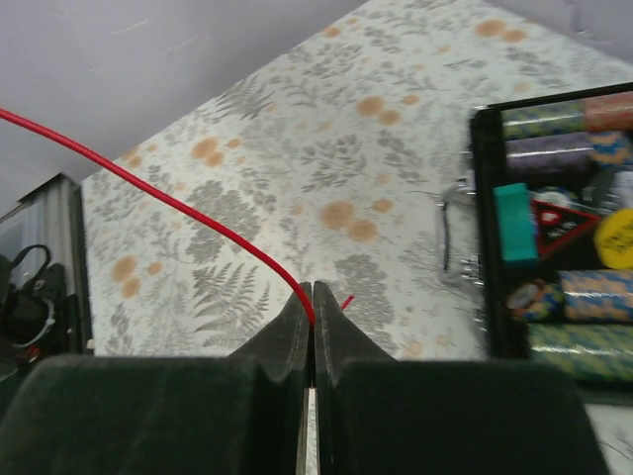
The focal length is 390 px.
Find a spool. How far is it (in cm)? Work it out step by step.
Pixel: (589, 351)
Edges: (580, 325), (580, 379)
Span in pixels = 379 - 325 = 54 px
Physical span ≈ 3.7 cm
Distance = focal length × physical span / span in pixels = 390 × 3.7 / 54 = 26.7 cm
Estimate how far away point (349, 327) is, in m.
0.098
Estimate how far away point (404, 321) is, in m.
0.363
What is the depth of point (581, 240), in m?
0.333
